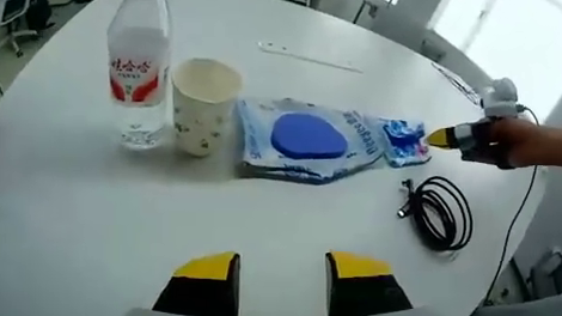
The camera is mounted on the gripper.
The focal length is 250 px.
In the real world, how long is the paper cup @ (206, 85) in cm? 9.6cm
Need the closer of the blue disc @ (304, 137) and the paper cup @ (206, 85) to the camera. the paper cup
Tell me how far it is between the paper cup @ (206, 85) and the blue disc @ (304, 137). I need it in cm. 13.9cm
